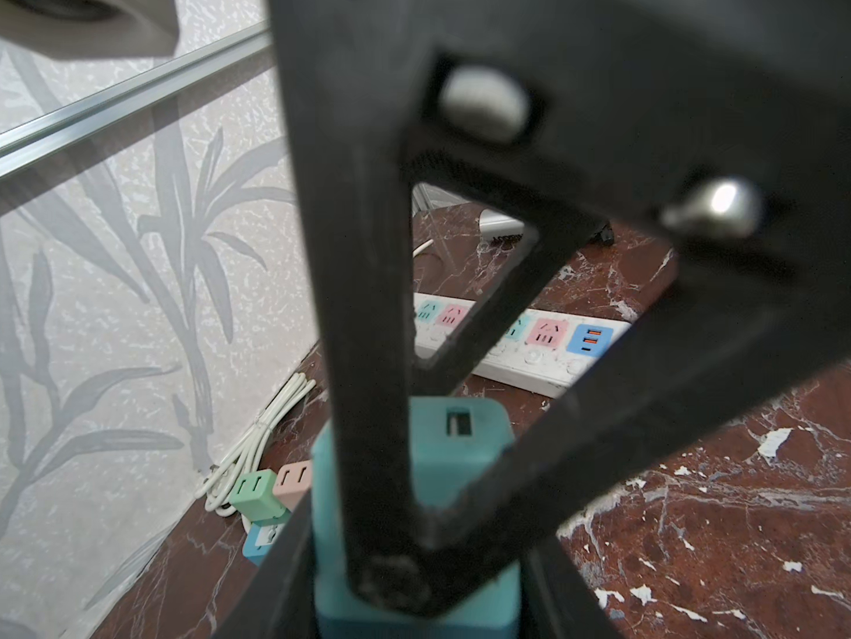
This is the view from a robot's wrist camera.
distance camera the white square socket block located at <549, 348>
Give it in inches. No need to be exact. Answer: It's about 15 in away.
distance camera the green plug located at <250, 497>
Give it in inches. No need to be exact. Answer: It's about 13 in away.
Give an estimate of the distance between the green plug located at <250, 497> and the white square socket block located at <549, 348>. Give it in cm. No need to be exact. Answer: 30 cm or so.
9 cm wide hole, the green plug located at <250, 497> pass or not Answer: yes
